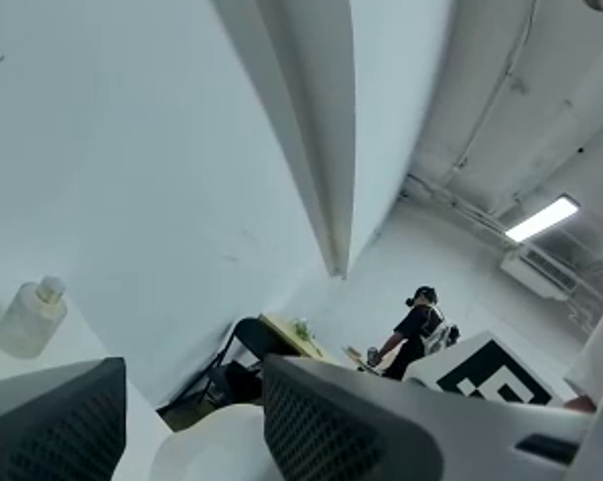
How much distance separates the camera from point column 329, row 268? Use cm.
The camera is 351.5 cm from point column 329, row 268.
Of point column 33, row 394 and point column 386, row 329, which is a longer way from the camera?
point column 386, row 329
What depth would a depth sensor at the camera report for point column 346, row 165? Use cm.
Point column 346, row 165 sits about 117.6 cm away.
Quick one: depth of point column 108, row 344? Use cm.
That's 67.8 cm.
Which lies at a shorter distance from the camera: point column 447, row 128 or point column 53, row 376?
Point column 53, row 376 is nearer the lens.
